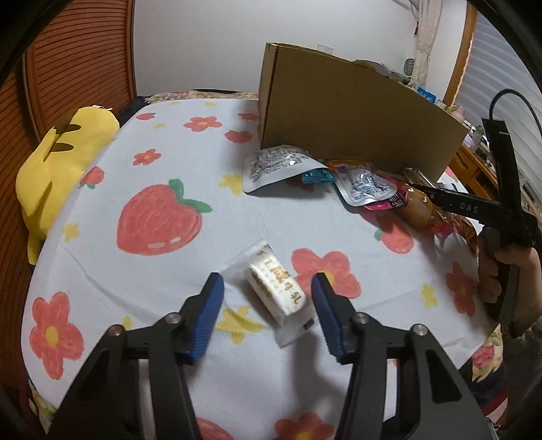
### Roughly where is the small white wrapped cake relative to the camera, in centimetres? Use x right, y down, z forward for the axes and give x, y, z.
(0.3, 3.7, 11.3)

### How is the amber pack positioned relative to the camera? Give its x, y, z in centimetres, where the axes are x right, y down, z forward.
(14.8, -1.4, 16.6)

